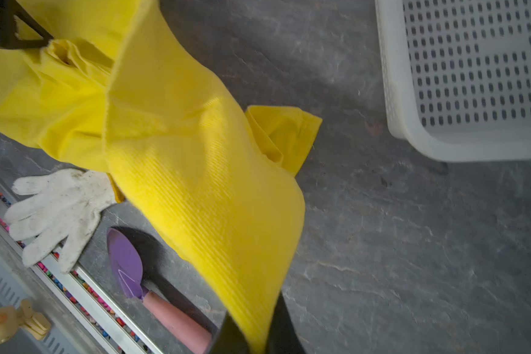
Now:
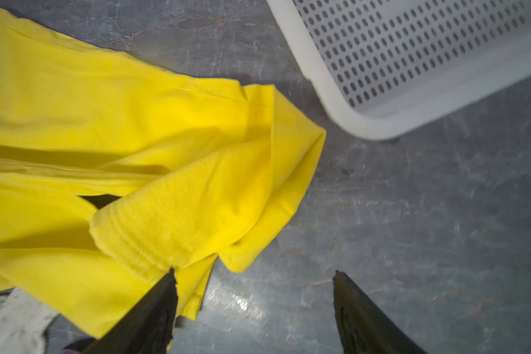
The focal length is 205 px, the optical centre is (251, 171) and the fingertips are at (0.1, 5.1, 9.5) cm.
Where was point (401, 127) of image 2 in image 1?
[460, 157]
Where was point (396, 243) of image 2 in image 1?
[407, 262]
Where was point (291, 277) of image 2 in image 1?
[303, 250]
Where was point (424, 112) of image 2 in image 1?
[486, 153]
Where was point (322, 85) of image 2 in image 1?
[402, 94]
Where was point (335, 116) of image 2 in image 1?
[405, 126]
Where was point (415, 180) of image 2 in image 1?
[448, 215]
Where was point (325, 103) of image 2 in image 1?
[399, 111]
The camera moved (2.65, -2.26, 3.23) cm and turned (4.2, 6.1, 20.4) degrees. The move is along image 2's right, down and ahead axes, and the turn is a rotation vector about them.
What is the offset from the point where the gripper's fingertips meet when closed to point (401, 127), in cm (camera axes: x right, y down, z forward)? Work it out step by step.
Same point in image 1: (460, 157)
Lens distortion: small, but non-square pixels can throw off triangulation
Depth ≈ 14.3 cm
Right of the camera ≈ 10.5 cm
Down from the camera ≈ -2.9 cm
From the fingertips = (right, down, depth) − fingertips = (10.5, -2.9, 14.3) − (0.1, 5.1, 9.5) = (10.4, -8.0, 4.8) cm
Between the fingers? no
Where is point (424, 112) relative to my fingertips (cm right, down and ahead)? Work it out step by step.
Same point in image 1: (486, 153)
Lens distortion: small, but non-square pixels can throw off triangulation
Depth ≈ 14.3 cm
Right of the camera ≈ 12.1 cm
Down from the camera ≈ -3.8 cm
From the fingertips = (right, down, depth) − fingertips = (12.1, -3.8, 14.3) − (0.1, 5.1, 9.5) = (12.0, -8.9, 4.8) cm
Between the fingers? no
